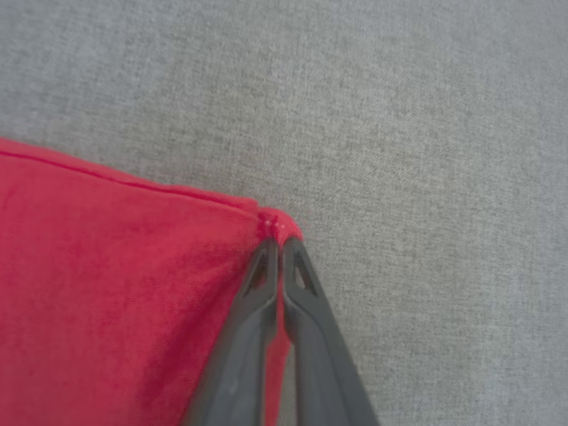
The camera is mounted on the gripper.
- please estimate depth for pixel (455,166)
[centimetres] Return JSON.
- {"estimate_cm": 12.8}
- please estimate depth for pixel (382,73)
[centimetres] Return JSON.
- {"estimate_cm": 12.6}
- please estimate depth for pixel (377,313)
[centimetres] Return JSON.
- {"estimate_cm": 10.8}
